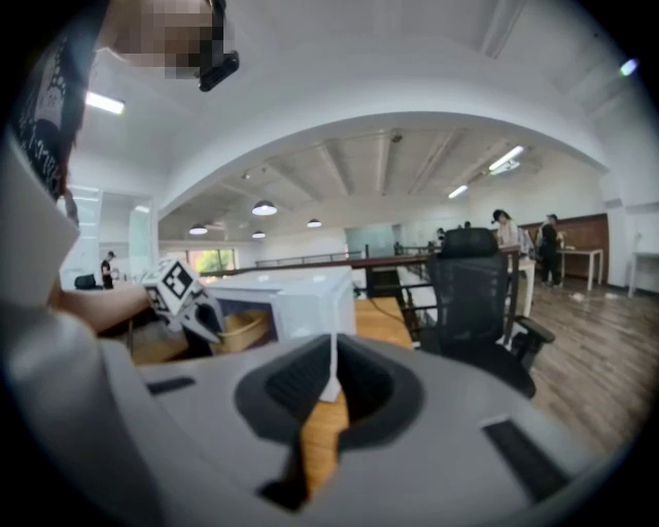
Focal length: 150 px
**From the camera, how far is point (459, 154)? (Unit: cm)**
It's 275.0 cm away.

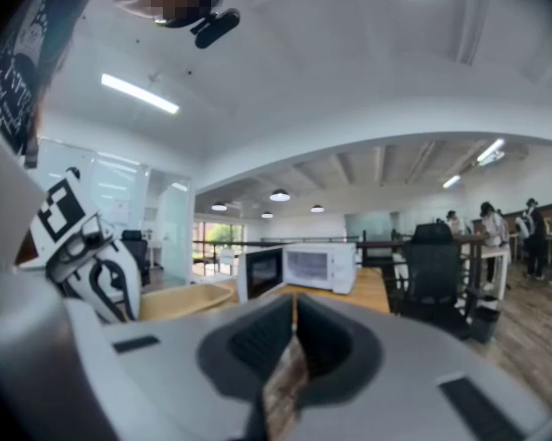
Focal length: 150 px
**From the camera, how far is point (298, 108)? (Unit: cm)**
It's 198.4 cm away.

